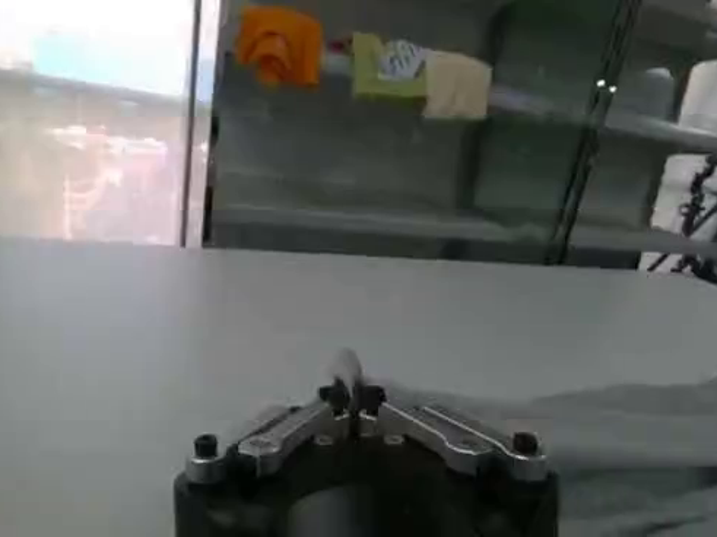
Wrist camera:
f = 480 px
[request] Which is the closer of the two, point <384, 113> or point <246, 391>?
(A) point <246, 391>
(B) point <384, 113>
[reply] A
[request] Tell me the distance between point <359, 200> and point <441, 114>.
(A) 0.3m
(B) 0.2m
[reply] A
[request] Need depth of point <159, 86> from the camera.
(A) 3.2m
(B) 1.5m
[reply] B
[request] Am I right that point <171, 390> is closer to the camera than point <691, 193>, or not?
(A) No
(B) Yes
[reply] B
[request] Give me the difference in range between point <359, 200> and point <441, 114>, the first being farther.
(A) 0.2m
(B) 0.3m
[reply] A
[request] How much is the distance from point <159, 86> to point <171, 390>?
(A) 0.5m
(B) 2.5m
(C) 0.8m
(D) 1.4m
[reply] D
